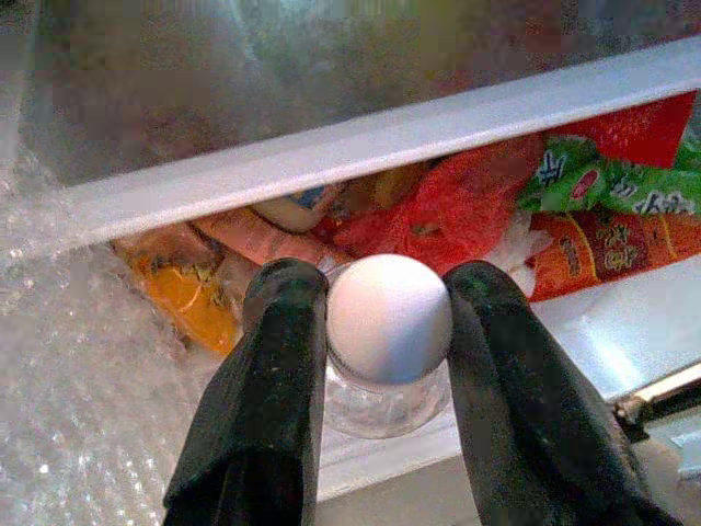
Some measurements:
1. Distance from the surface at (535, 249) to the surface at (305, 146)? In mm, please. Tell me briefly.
The straight-line distance between the surface at (305, 146) and the surface at (535, 249) is 240 millimeters.
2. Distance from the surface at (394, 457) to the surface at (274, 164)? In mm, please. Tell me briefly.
The straight-line distance between the surface at (274, 164) and the surface at (394, 457) is 489 millimeters.
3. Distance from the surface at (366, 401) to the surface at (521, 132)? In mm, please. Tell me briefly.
The straight-line distance between the surface at (521, 132) and the surface at (366, 401) is 189 millimeters.
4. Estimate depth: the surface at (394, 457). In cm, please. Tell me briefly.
In camera coordinates, the surface at (394, 457) has a depth of 58.7 centimeters.
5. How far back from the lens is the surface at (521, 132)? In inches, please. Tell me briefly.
The surface at (521, 132) has a depth from the camera of 9.5 inches.
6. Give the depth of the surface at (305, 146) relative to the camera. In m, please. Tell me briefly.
The surface at (305, 146) has a depth from the camera of 0.225 meters.
